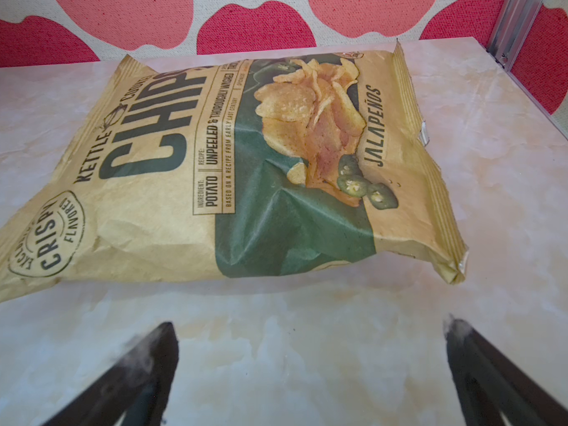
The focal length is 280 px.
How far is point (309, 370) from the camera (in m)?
0.152
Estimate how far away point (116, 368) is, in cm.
7.3
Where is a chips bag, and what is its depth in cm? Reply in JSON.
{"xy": [250, 168], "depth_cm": 15.1}
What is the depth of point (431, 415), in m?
0.138
